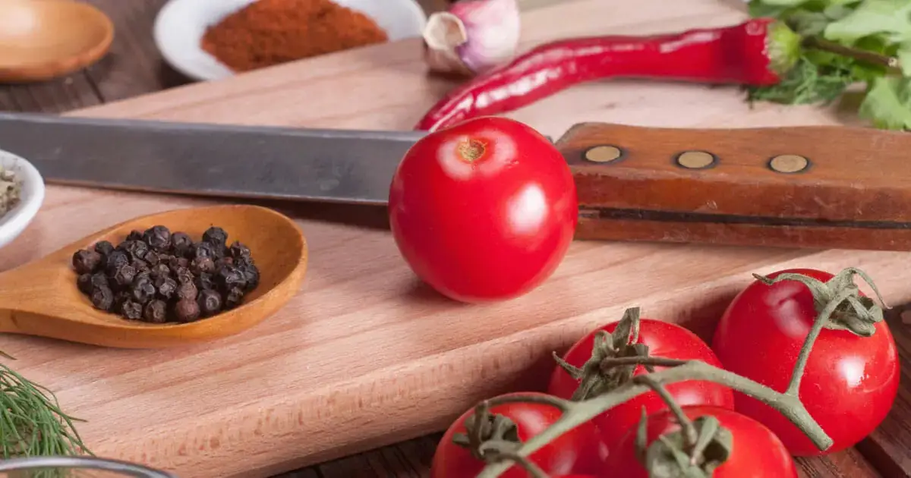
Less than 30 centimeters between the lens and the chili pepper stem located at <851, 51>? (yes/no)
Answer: No.
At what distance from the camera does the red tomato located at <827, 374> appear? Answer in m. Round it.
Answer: 0.30 meters.
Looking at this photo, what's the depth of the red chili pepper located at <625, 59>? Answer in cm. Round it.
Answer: 42 centimeters.
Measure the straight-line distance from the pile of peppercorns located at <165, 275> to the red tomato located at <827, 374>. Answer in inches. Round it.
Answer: 6 inches.
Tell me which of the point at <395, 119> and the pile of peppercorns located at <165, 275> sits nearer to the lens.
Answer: The pile of peppercorns located at <165, 275>.
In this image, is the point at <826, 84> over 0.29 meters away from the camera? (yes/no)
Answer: Yes.
